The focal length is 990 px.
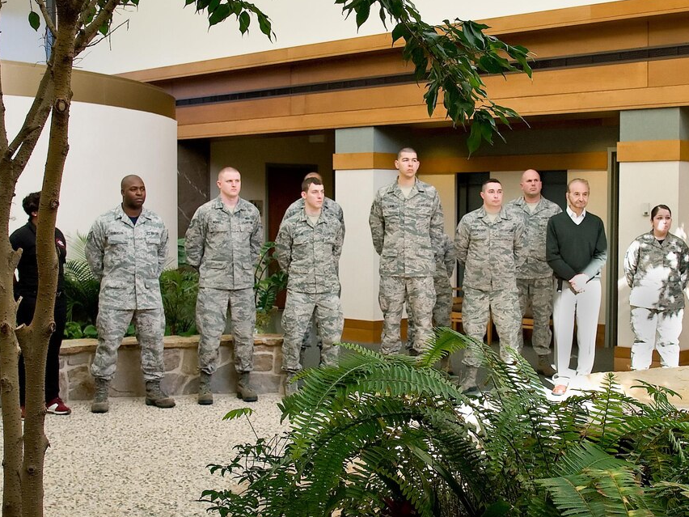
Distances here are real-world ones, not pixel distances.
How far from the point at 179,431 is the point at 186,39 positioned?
799 centimetres

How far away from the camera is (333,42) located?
10.4m

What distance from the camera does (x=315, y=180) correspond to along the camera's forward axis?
23.7 ft

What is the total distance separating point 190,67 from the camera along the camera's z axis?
12.4 metres

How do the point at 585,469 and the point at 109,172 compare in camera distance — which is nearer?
the point at 585,469

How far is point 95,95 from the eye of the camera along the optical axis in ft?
33.5

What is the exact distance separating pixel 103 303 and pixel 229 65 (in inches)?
215

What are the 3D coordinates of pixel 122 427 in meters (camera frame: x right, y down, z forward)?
(-1.38, 1.05, 6.39)

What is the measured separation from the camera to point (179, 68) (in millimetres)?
12556

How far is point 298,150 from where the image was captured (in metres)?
14.0

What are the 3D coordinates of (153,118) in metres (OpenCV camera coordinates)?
(-2.12, -1.56, 11.14)

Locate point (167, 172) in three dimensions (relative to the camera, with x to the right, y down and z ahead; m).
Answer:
(-2.01, -0.99, 11.46)

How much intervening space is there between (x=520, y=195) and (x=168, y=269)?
4.15 m

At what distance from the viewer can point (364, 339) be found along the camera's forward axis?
10673 millimetres

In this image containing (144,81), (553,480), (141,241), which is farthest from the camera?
(144,81)

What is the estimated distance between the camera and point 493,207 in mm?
7567

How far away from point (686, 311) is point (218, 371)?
388 centimetres

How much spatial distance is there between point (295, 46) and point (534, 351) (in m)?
4.66

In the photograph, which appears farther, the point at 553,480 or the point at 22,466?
the point at 22,466

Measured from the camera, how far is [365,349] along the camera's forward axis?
81.4 inches

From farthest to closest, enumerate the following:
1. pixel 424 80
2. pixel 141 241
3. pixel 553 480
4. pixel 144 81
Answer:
1. pixel 144 81
2. pixel 141 241
3. pixel 424 80
4. pixel 553 480

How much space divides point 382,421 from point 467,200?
1004 centimetres
